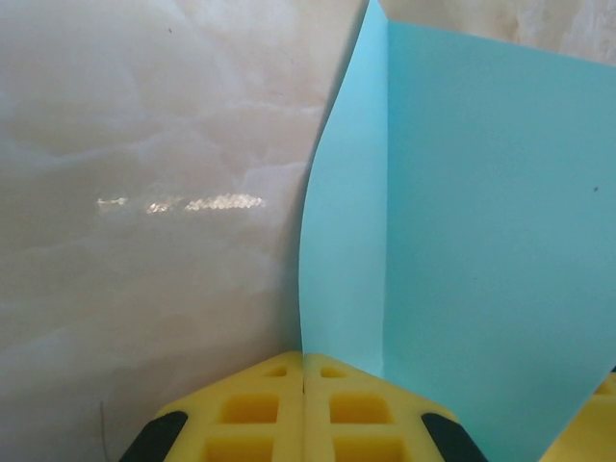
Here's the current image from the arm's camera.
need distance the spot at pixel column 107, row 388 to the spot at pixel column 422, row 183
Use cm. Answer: about 8 centimeters
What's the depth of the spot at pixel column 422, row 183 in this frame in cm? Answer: about 10 centimeters
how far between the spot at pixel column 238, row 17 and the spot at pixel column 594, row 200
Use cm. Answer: about 8 centimeters
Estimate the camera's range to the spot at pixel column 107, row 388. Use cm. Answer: about 7 centimeters
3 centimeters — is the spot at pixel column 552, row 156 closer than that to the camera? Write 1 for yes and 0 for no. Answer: 0
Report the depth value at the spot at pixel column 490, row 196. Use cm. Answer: about 9 centimeters
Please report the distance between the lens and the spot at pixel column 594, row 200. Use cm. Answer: about 8 centimeters
